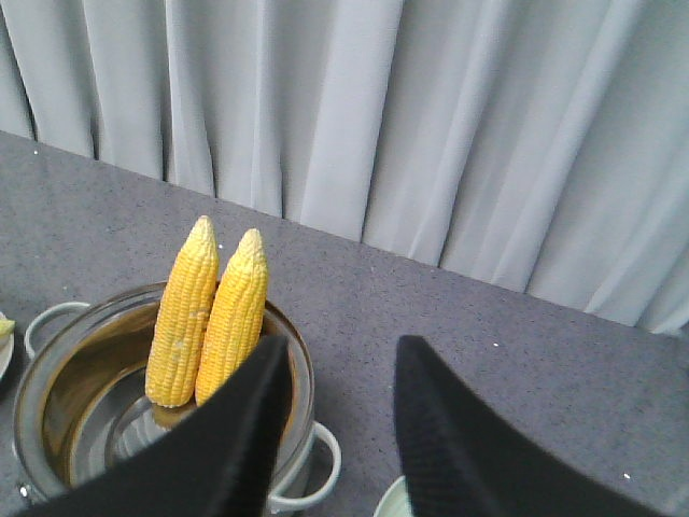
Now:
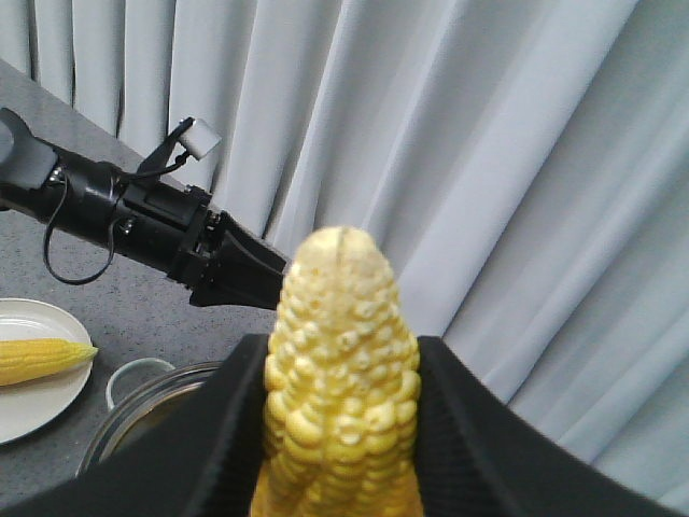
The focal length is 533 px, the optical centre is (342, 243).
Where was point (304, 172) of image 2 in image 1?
[178, 95]
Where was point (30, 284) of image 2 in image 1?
out of view
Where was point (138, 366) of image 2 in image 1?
[52, 315]
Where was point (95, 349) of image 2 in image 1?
[11, 322]
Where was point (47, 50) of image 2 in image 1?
out of view
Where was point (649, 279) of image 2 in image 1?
[527, 97]
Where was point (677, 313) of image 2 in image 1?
[559, 121]
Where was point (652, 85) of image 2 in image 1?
out of view
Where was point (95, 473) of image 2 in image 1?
on the gripper
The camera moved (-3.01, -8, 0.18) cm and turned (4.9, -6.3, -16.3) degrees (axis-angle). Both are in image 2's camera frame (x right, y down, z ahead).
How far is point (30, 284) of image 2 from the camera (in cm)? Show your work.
In image 1: out of view, so can't triangulate
Depth by eye ≈ 70.5 cm
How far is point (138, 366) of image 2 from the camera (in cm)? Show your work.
In image 1: (52, 315)
Lens distortion: small
With the camera's turn undone = (52, 315) rotated by (-4.9, 6.3, 16.3) degrees = (107, 283)
Disparity in y = 283 - 366 = -83 px
Pixels from centre = 283 - 243 = 40 px
Depth = (focal length * move down - pixels from centre * move ahead) / disparity = (533 * (-8) - 40 * 0.18) / (-83) = (-4264 - 7.2) / (-83) = -4271.2 / (-83) = 51.5 cm
